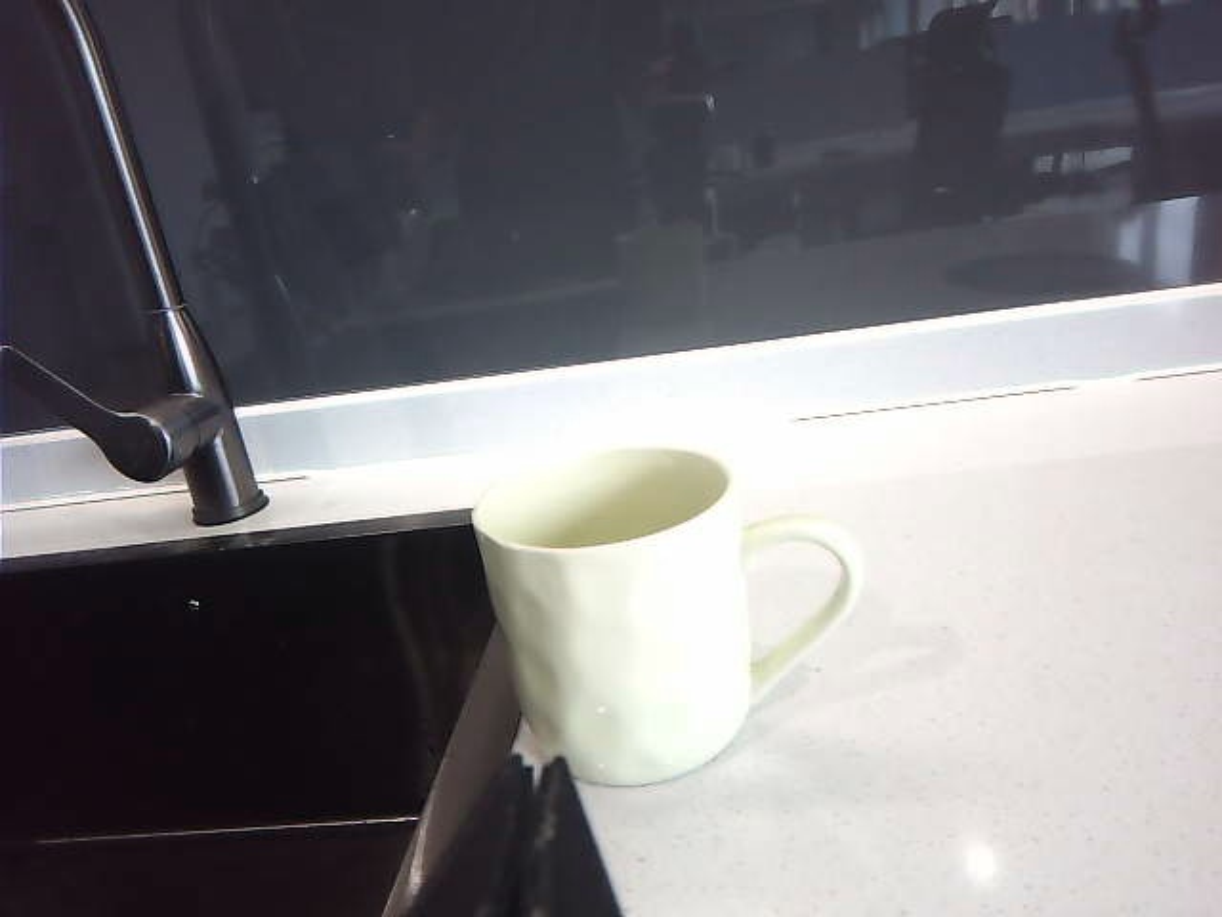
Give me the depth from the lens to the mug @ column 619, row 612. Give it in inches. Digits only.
10.4
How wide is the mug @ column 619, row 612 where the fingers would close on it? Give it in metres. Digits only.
0.119
